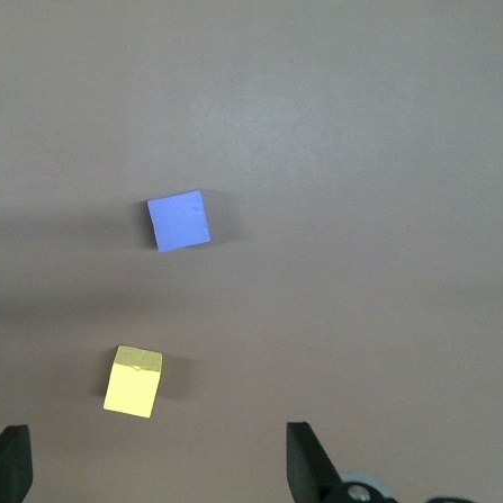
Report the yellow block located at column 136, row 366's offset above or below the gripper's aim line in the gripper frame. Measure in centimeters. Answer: Move the gripper 9.6 centimeters down.
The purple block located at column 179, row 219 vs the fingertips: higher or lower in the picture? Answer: The purple block located at column 179, row 219 is higher in the picture.
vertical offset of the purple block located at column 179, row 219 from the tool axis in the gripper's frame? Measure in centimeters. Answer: You'd move 8.0 centimeters up.
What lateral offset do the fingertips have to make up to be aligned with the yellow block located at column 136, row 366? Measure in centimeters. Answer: It comes to 4.8 centimeters to the left.
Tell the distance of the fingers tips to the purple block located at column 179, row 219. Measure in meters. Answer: roughly 0.340 meters
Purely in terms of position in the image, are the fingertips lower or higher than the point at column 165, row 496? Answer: In the image, the fingertips appear higher than the point at column 165, row 496.
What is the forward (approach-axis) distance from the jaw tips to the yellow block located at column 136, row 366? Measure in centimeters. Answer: About 35.5 centimeters.
